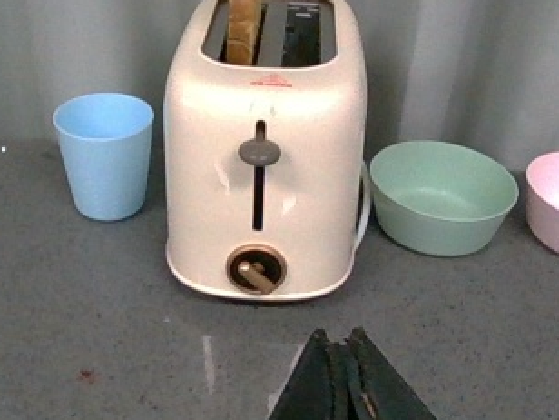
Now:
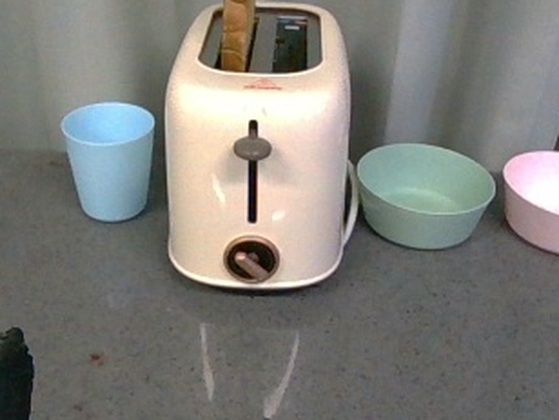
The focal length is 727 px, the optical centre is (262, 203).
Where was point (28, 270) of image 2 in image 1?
[15, 273]
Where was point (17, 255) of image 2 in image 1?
[4, 257]
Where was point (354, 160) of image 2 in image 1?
[368, 159]
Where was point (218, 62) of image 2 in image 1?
[223, 54]
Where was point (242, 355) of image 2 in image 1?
[244, 373]
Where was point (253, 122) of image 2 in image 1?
[260, 123]
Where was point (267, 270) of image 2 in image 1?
[273, 281]
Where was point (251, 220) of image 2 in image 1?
[256, 228]
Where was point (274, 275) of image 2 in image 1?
[281, 286]
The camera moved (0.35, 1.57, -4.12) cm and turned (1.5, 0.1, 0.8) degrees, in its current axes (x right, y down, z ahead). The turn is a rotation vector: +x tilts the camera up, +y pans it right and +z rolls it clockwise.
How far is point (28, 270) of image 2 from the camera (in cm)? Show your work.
In image 1: (15, 273)
Lens distortion: small
Without the rotation = (15, 273) rotated by (-1.5, -0.1, -0.8) degrees = (14, 296)
Shift in y = 296 − 270 = 26 px
Pixels from centre = 296 − 203 = 93 px
Depth = (focal length × move down − pixels from centre × move ahead) ÷ shift = (727 × 1.57 − 93 × (-4.12)) ÷ 26 = (1141.39 − (-383.16)) ÷ 26 = 1524.55 ÷ 26 = 58.6 cm
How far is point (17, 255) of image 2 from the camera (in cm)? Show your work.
In image 1: (4, 257)
Lens distortion: small
Without the rotation = (4, 257) rotated by (-1.5, -0.1, -0.8) degrees = (3, 280)
Shift in y = 280 − 255 = 25 px
Pixels from centre = 280 − 203 = 77 px
Depth = (focal length × move down − pixels from centre × move ahead) ÷ shift = (727 × 1.57 − 77 × (-4.12)) ÷ 25 = (1141.39 − (-317.24)) ÷ 25 = 1458.63 ÷ 25 = 58.3 cm
